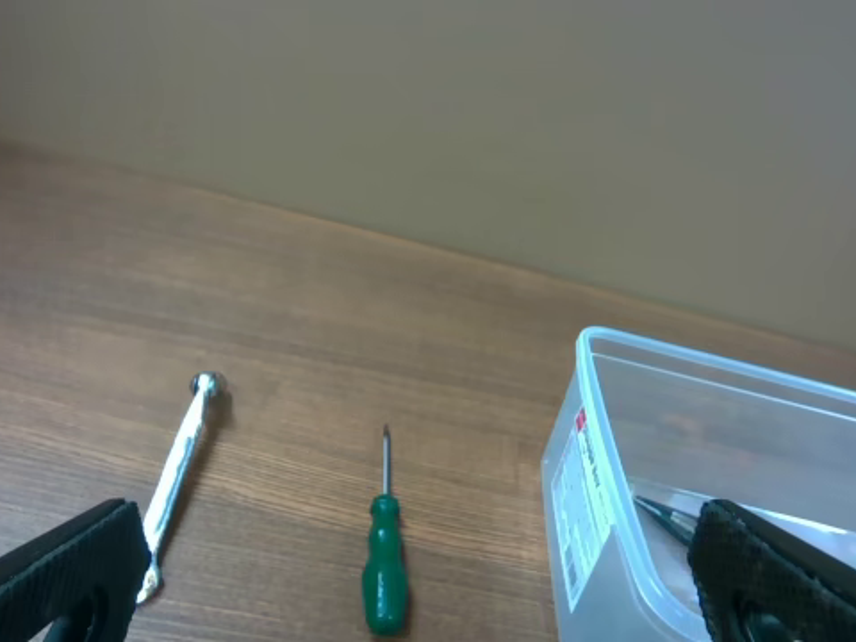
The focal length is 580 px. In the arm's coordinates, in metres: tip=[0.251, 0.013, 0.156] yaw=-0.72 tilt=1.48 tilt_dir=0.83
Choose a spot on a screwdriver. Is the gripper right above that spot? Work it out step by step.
Screwdriver: at (384, 571)
Where the gripper would land: below the picture
Offset right in the picture ~ 0.019 m
Offset up in the picture ~ 0.102 m
Picture right, in the arm's axes = (cos(yaw), sin(yaw)) = (cos(-0.72), sin(-0.72)) = (0.752, -0.659)
Picture up, in the arm's axes = (-sin(yaw), cos(yaw)) = (0.659, 0.752)
Move = offset right * picture right + offset up * picture up = 0.019 * (0.752, -0.659) + 0.102 * (0.659, 0.752) = (0.082, 0.064) m
New position = tip + move = (0.251, 0.013) + (0.082, 0.064) = (0.333, 0.077) m
Distance to move = sqrt(0.082**2 + 0.064**2) = 0.104 m
Lined up (within 0.02 m)? 0.104 >= 0.02, so no
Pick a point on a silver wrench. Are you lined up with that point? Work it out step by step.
Silver wrench: at (211, 386)
Where the gripper would land: below the picture
Offset right in the picture ~ -0.090 m
Offset up in the picture ~ 0.204 m
Picture right, in the arm's axes = (cos(yaw), sin(yaw)) = (cos(-0.72), sin(-0.72)) = (0.752, -0.659)
Picture up, in the arm's axes = (-sin(yaw), cos(yaw)) = (0.659, 0.752)
Move = offset right * picture right + offset up * picture up = -0.090 * (0.752, -0.659) + 0.204 * (0.659, 0.752) = (0.067, 0.213) m
New position = tip + move = (0.251, 0.013) + (0.067, 0.213) = (0.318, 0.226) m
Distance to move = sqrt(0.067**2 + 0.213**2) = 0.223 m
Lined up (within 0.02 m)? 0.223 >= 0.02, so no
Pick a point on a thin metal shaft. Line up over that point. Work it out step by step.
Thin metal shaft: at (384, 480)
Where the gripper would land: below the picture
Offset right in the picture ~ 0.017 m
Offset up in the picture ~ 0.168 m
Picture right, in the arm's axes = (cos(yaw), sin(yaw)) = (cos(-0.72), sin(-0.72)) = (0.752, -0.659)
Picture up, in the arm's axes = (-sin(yaw), cos(yaw)) = (0.659, 0.752)
Move = offset right * picture right + offset up * picture up = 0.017 * (0.752, -0.659) + 0.168 * (0.659, 0.752) = (0.123, 0.115) m
New position = tip + move = (0.251, 0.013) + (0.123, 0.115) = (0.374, 0.128) m
Distance to move = sqrt(0.123**2 + 0.115**2) = 0.168 m
Lined up before moving (within 0.02 m)? 0.168 >= 0.02, so no
